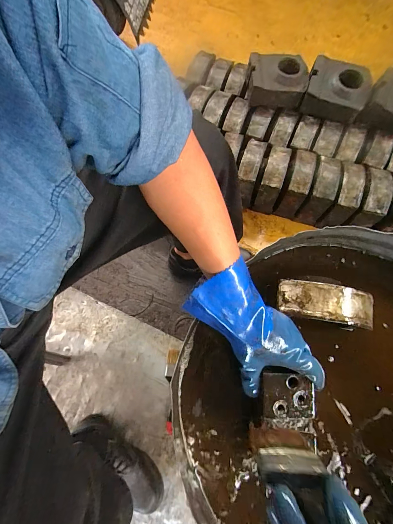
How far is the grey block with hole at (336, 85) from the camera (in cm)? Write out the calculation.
Opposite edges: (309, 78), (369, 95)
Actual span ≈ 19.9 cm
Span in the image = sqrt((369 - 309)^2 + (95 - 78)^2) = 62 px
Focal length ≈ 250 px
Depth = focal length * actual span / span in the image = 250 * 19.9 / 62 = 80.2 cm
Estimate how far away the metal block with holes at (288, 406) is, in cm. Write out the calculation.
Opposite edges: (289, 373), (289, 429)
Actual span ≈ 8.0 cm
Span in the image = 429 - 373 = 56 px
Depth = focal length * actual span / span in the image = 250 * 8.0 / 56 = 35.7 cm
